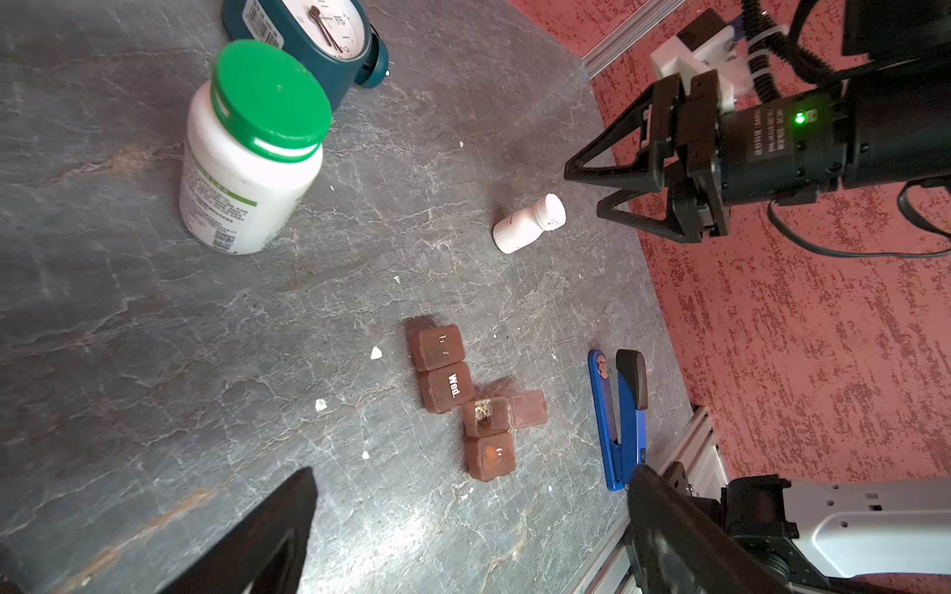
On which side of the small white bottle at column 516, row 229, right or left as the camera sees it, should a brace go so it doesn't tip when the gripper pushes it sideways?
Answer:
right
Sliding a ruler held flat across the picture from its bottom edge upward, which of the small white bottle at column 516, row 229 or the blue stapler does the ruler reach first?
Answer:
the blue stapler
